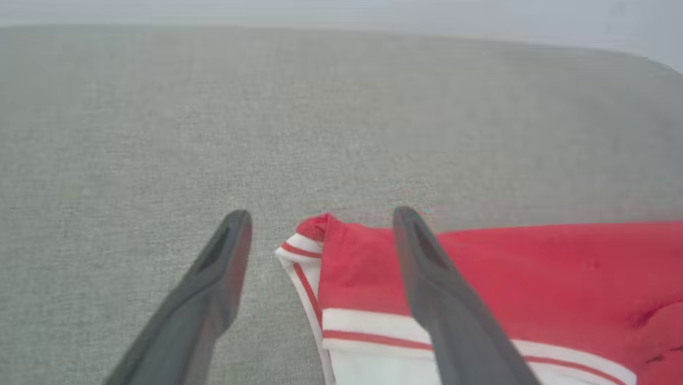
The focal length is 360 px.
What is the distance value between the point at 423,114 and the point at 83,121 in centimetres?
27.5

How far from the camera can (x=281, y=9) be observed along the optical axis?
599 millimetres

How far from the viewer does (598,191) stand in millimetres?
296

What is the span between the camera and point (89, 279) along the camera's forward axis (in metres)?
0.19

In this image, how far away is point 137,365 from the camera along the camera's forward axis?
0.199ft

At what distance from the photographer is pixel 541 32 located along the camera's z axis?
0.74 m

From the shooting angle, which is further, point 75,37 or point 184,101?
point 75,37

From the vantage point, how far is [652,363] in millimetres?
212

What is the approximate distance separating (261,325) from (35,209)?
15.4 cm

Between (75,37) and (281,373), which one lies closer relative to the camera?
(281,373)

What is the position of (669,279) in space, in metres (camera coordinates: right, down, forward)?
(0.230, 0.061, 0.247)

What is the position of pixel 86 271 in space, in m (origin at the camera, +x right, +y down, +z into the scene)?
(-0.136, 0.042, 0.190)

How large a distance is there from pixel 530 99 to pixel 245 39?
30.9 cm

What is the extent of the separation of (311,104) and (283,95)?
0.03 meters

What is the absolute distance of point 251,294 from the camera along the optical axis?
19.8 centimetres

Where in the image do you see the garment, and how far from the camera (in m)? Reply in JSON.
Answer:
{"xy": [532, 272], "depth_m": 0.231}

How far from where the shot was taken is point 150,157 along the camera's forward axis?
24.8cm

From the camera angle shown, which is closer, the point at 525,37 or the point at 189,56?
the point at 189,56
